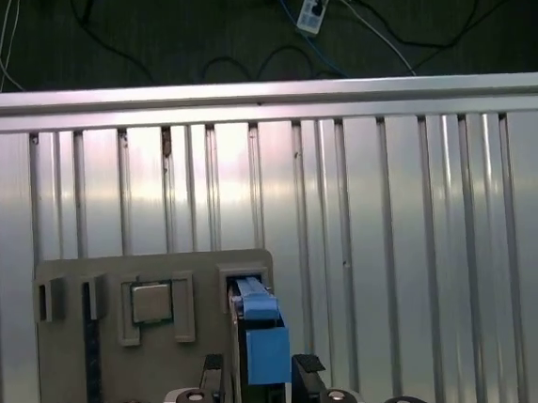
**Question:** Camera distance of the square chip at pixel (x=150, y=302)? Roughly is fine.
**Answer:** 32 centimeters

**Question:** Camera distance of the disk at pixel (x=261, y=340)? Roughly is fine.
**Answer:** 18 centimeters

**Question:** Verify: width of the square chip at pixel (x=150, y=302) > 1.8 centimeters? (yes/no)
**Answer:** Yes

